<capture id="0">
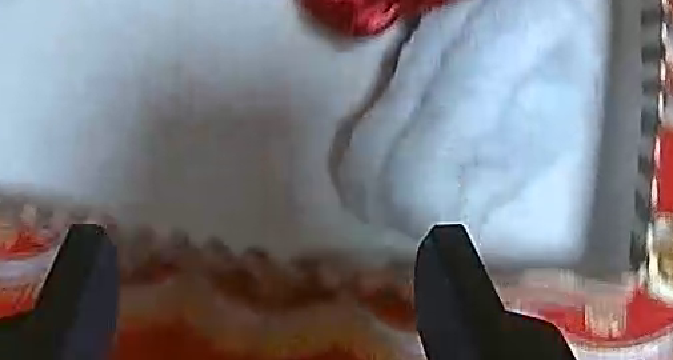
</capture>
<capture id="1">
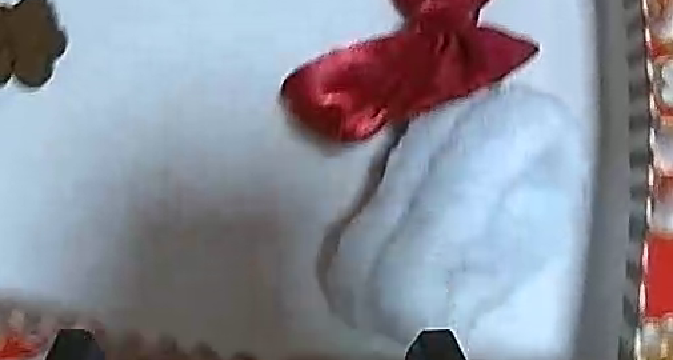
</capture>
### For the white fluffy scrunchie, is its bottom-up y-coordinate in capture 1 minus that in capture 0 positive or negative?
Negative

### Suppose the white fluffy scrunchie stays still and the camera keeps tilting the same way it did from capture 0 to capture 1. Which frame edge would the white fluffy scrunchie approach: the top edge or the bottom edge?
The bottom edge

